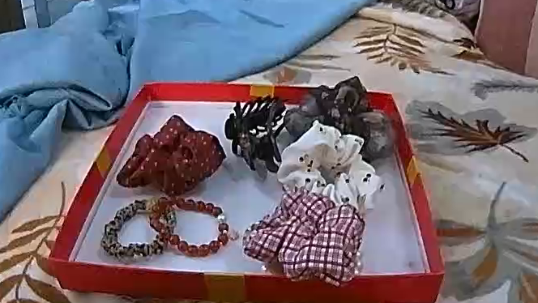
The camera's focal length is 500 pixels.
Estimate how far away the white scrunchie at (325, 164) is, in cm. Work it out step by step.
True size ≈ 7.7 cm
Opposite edges: (284, 150), (380, 179)
Size in pixels = √((380 − 284)² + (179 − 150)²) = 100 px
Depth = focal length × true size ÷ size in pixels = 500 × 7.7 ÷ 100 = 38.5 cm
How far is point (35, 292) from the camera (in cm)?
31.8
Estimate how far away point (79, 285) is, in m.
0.309
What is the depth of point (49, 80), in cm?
44.9
